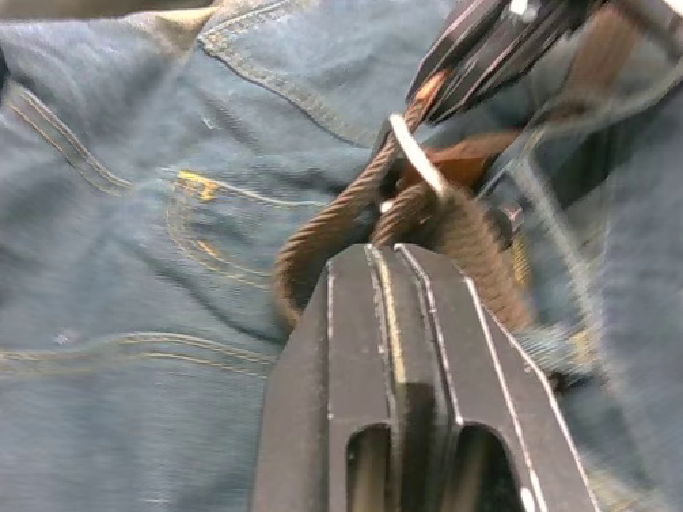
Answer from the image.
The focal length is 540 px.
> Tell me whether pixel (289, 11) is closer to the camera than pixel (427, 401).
No
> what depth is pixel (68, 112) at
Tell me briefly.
Roughly 25.4 cm from the viewpoint.
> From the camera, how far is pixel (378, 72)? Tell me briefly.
31.2 cm, roughly.
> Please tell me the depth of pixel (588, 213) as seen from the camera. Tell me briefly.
24.0 cm, roughly.
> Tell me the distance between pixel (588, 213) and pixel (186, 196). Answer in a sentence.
I get 18.3 cm.
